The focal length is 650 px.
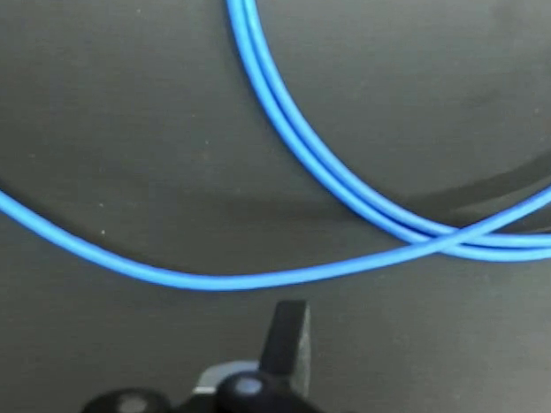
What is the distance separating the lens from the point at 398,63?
261 mm

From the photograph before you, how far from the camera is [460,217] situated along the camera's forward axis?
0.281 m

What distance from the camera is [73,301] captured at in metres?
0.298

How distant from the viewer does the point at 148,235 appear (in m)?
0.287

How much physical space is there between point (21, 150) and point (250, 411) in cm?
20.2

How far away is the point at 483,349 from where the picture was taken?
0.303 meters

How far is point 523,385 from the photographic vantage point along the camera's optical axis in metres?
0.309

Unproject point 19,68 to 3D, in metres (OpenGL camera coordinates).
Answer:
(-0.095, 0.052, -0.267)

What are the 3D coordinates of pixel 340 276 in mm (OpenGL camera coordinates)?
(30, -32, -290)

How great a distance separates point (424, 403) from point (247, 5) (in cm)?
20.2

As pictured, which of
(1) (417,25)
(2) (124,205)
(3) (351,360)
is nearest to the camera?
(1) (417,25)

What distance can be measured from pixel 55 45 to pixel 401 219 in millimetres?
152

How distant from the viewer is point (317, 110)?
269 millimetres

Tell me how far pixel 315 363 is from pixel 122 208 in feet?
0.371

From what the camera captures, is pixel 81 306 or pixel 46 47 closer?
pixel 46 47

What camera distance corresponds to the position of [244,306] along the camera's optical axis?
29.7cm

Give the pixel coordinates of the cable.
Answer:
(317, 272)
